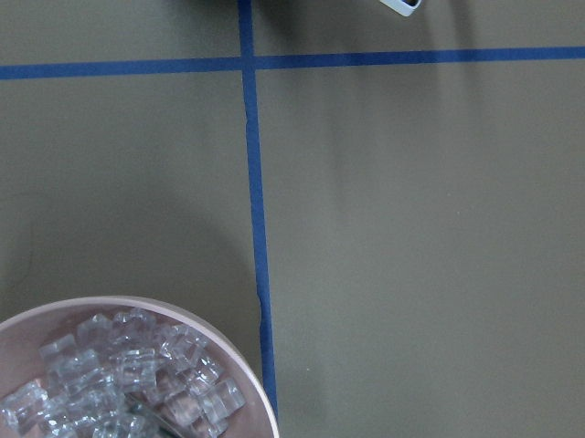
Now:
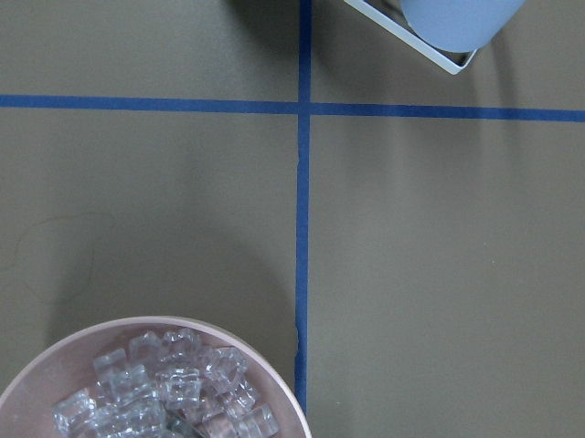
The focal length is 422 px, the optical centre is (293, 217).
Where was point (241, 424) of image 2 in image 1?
[206, 401]
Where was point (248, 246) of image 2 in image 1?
[200, 217]
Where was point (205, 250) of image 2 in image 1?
[154, 224]
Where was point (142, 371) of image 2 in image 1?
[92, 356]
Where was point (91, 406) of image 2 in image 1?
[44, 396]
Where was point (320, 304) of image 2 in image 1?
[281, 271]
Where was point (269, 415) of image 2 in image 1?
[234, 389]
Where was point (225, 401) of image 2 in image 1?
[187, 379]
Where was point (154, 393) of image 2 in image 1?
[108, 378]
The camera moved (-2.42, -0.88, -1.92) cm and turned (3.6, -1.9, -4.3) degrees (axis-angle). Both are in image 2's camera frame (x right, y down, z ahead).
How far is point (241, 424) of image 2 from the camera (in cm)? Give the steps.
Same point in image 1: (206, 401)
Lens distortion: small
With the camera's turn undone = (206, 401) rotated by (-3.6, 1.9, 4.3) degrees = (203, 425)
Disparity in x = 203 - 241 = -38 px
Pixels from centre = 203 - 293 = -90 px
Depth = (focal length * move right - pixels from centre * move ahead) / disparity = (422 * (-2.42) - (-90) * (-1.92)) / (-38) = (-1021.24 - 172.8) / (-38) = -1194.04 / (-38) = 31.4 cm
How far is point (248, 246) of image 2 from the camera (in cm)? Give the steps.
Same point in image 1: (200, 217)
Lens distortion: small
With the camera's turn undone = (200, 217) rotated by (-3.6, 1.9, 4.3) degrees = (214, 237)
Disparity in x = 214 - 248 = -34 px
Pixels from centre = 214 - 293 = -79 px
Depth = (focal length * move right - pixels from centre * move ahead) / disparity = (422 * (-2.42) - (-79) * (-1.92)) / (-34) = (-1021.24 - 151.68) / (-34) = -1172.92 / (-34) = 34.5 cm
